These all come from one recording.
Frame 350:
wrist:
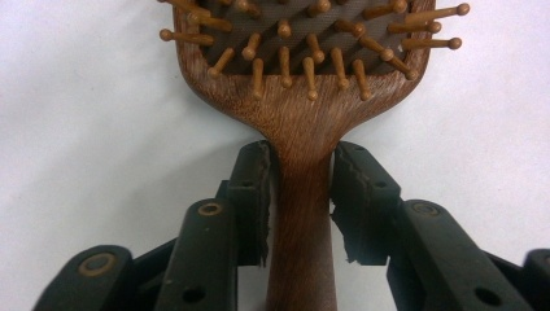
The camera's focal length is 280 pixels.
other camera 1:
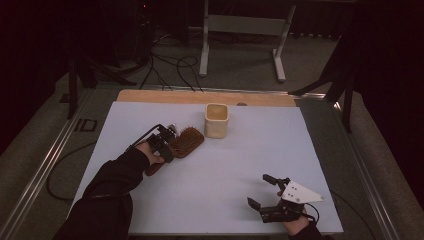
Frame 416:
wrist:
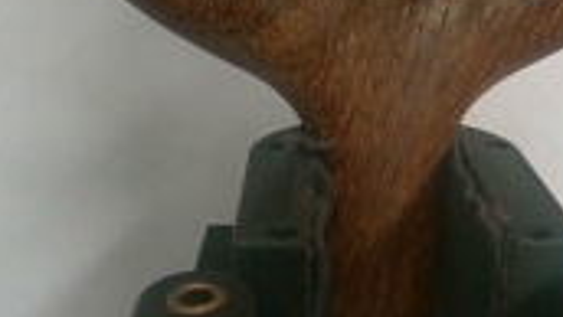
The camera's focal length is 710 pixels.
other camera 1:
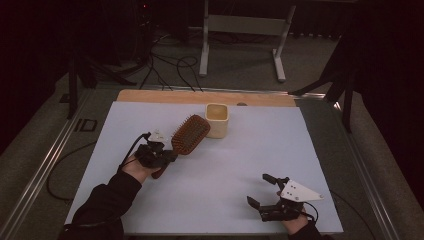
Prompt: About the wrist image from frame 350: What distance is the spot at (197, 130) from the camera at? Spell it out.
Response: Eleven centimetres

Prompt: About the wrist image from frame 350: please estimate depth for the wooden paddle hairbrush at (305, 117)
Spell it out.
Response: Eight centimetres

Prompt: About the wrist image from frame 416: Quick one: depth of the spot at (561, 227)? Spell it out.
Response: Eight centimetres

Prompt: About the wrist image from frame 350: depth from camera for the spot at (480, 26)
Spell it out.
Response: Eleven centimetres

